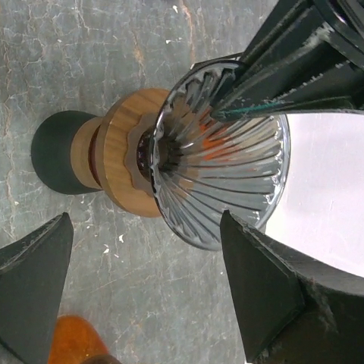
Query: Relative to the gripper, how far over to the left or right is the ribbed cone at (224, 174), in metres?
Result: right: 0.054 metres
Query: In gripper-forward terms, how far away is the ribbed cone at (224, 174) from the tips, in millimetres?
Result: 66 millimetres
